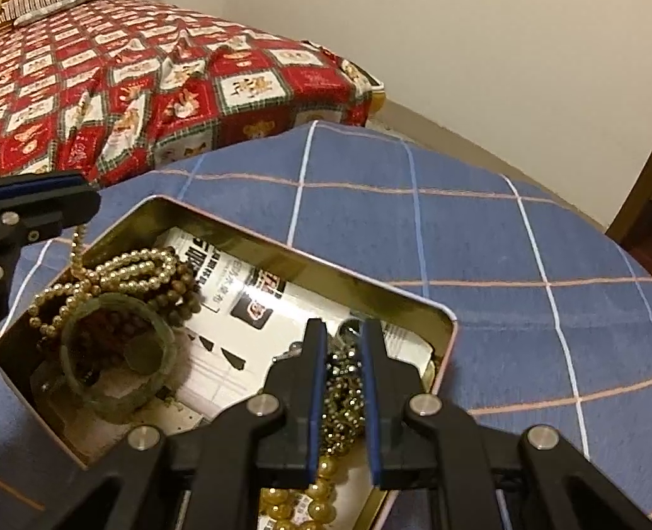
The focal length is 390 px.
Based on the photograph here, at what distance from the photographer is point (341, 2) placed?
1388 mm

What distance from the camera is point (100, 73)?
1.466ft

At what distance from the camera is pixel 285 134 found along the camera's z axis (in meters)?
0.348

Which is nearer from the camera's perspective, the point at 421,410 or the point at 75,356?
the point at 421,410

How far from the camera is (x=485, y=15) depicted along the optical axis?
0.991 metres

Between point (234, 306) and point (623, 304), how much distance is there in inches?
10.91

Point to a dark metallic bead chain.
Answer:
(344, 387)

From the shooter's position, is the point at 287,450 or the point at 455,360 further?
the point at 455,360

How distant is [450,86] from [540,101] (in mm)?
359

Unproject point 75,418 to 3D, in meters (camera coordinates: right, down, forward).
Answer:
(-0.139, 0.088, 0.169)

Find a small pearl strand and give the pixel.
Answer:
(80,245)

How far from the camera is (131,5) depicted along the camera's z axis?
39.95 inches

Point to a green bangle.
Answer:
(123, 358)

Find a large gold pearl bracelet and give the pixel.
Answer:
(300, 513)

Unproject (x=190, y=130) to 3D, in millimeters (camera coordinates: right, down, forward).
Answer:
(-149, -145, 385)

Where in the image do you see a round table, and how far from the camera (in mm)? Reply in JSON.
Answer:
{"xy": [508, 258], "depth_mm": 259}

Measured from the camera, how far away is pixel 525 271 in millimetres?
251

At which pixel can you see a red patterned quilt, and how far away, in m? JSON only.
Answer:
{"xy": [130, 100], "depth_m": 0.400}

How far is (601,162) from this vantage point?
3.185 ft

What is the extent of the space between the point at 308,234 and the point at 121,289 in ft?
0.439

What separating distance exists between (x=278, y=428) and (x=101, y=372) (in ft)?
0.545

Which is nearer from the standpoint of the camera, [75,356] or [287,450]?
[287,450]

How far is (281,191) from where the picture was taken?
0.970 feet
